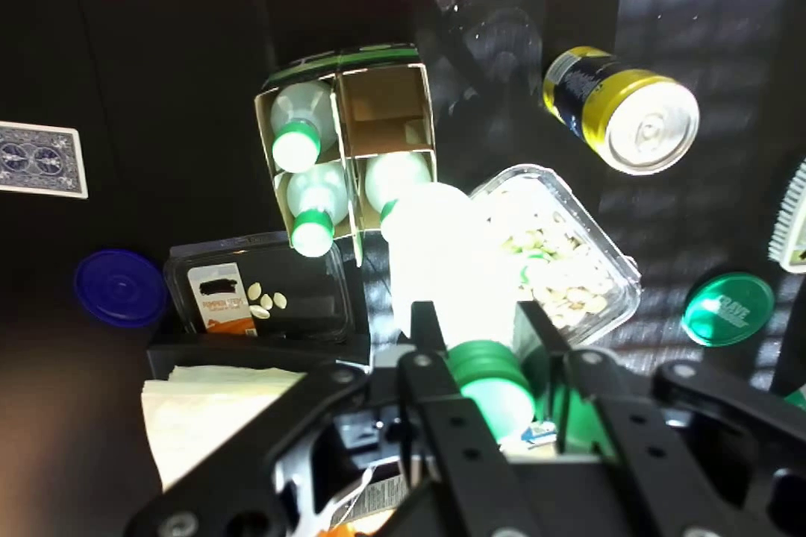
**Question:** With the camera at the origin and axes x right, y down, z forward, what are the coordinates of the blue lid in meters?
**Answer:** -0.258, 0.016, 0.546

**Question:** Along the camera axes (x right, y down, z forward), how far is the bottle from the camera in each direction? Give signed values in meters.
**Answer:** 0.024, -0.004, 0.195

